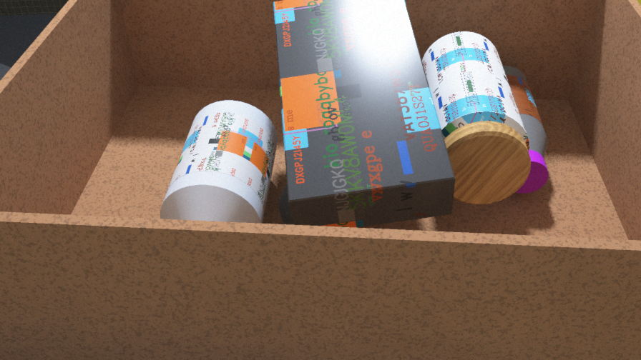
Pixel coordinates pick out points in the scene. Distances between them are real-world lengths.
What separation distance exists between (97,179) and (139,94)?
0.117m

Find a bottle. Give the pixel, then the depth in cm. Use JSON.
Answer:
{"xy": [223, 166], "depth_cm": 38.3}

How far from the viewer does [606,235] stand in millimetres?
426

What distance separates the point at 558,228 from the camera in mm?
431

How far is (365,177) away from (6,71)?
40.2cm

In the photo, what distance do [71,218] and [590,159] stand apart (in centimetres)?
39.0

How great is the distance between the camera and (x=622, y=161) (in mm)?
438

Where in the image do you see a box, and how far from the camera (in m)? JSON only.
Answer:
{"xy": [358, 116], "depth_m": 0.368}

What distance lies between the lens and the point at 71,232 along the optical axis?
0.891 ft

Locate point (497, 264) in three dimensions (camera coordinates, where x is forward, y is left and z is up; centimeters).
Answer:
(26.8, -7.6, -3.7)

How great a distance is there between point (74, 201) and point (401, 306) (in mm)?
268

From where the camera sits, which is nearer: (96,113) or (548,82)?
(96,113)

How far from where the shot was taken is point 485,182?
1.269 ft

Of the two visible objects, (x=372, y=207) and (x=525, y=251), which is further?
(x=372, y=207)

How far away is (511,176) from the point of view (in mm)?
382

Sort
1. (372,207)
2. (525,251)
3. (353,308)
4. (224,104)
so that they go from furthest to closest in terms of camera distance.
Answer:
1. (224,104)
2. (372,207)
3. (353,308)
4. (525,251)

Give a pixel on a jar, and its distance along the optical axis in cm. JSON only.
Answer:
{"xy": [477, 118], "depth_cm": 37.9}

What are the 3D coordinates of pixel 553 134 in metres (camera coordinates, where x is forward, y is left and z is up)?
(0.514, -0.193, 0.038)

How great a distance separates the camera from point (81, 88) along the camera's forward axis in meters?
0.449

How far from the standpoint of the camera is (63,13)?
42.1cm
